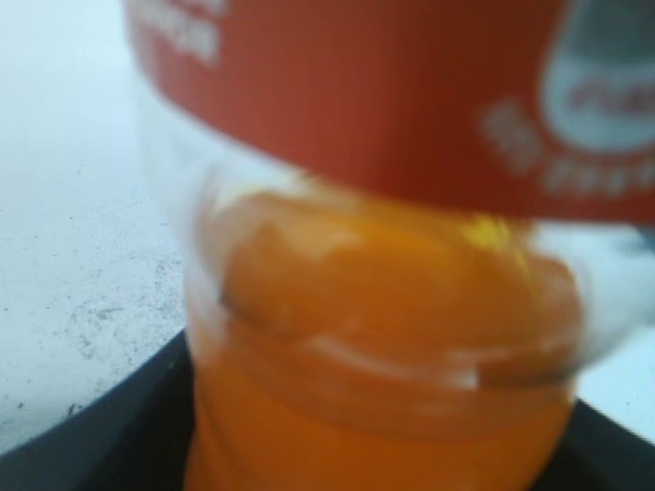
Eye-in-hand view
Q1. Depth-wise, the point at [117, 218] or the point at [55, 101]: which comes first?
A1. the point at [117, 218]

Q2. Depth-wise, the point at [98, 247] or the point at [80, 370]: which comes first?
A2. the point at [80, 370]

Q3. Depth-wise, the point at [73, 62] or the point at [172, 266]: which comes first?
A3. the point at [172, 266]

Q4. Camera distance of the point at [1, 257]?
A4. approx. 15.2 cm

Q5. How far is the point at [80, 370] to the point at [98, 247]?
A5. approx. 4.6 cm

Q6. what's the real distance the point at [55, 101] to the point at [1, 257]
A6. approx. 9.5 cm

